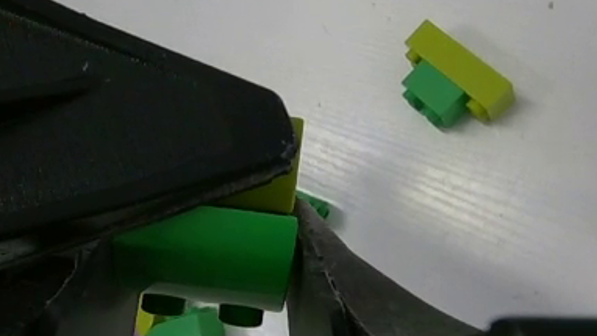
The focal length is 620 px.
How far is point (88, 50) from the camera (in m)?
0.108
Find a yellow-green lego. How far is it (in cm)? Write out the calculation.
Pixel: (491, 92)
Opposite edges: (414, 33), (505, 109)
Apparent size = √((505 - 414)² + (109 - 33)²) = 119 px
Actual size ≈ 6.7 cm
Depth = focal length × actual size / apparent size = 620 × 6.7 / 119 = 34.9 cm
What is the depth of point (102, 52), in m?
0.108
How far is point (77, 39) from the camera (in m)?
0.108
